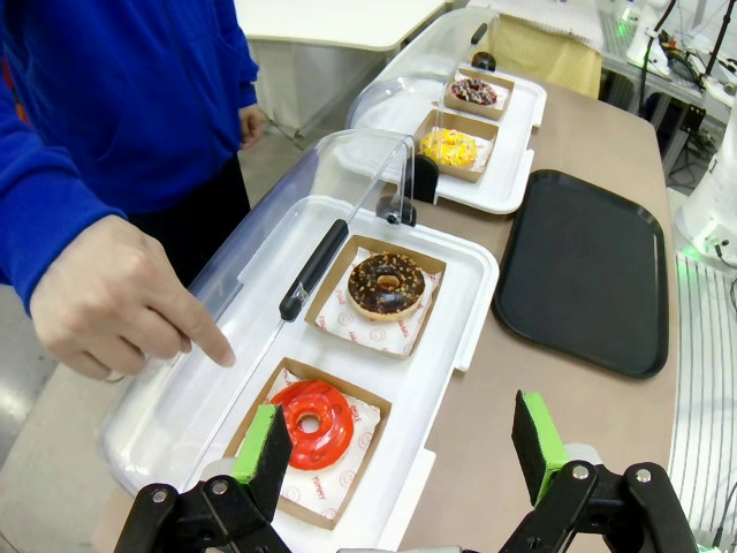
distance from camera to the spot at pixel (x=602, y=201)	63.9 centimetres
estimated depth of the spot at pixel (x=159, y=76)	52.2 centimetres
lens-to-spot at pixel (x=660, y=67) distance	105.2 centimetres
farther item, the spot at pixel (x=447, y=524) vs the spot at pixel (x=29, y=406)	the spot at pixel (x=29, y=406)
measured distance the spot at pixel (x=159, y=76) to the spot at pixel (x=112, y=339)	49.1 centimetres
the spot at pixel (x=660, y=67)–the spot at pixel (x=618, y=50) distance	16.4 centimetres
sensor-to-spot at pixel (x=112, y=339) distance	21.3 centimetres
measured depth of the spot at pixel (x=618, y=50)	112.4 centimetres
